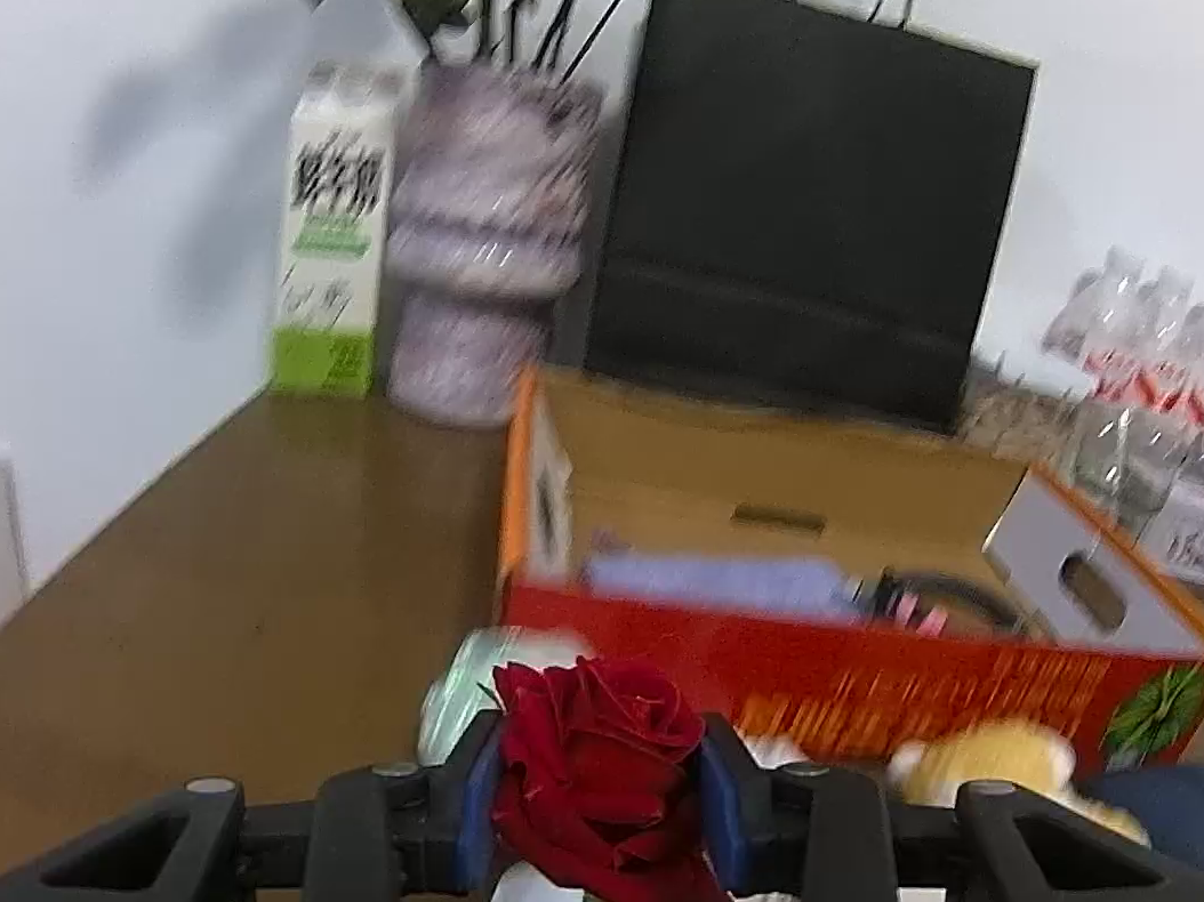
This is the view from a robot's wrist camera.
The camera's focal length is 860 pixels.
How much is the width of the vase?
Roughly 12.8cm
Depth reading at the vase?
Roughly 50.0cm
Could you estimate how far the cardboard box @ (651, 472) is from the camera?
Roughly 50.6cm
